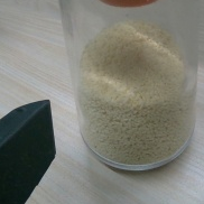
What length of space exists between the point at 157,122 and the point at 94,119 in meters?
0.04

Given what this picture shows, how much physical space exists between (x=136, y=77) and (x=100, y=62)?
0.83 inches

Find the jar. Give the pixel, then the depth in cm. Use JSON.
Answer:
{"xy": [135, 75], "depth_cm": 13.1}

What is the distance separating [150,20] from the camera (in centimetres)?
11.7

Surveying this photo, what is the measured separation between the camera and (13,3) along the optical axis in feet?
1.37

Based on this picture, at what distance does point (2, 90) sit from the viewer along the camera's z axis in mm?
261

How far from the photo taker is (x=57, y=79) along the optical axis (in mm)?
263

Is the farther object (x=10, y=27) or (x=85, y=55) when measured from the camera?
(x=10, y=27)

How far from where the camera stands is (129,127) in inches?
5.91

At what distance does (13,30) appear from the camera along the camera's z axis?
349 millimetres

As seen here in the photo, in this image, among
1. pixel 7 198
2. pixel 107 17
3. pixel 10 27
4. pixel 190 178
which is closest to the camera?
pixel 7 198

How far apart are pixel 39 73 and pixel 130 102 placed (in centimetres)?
15.9

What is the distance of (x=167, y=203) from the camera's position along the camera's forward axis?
0.507ft

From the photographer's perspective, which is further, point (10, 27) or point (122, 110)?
point (10, 27)

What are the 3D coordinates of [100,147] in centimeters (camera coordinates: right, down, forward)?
(0.0, 3.1, 17.2)

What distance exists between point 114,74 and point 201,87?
0.422 ft

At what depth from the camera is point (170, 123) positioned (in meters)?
0.15

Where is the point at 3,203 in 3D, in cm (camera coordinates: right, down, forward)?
(-2.5, 2.6, 7.0)
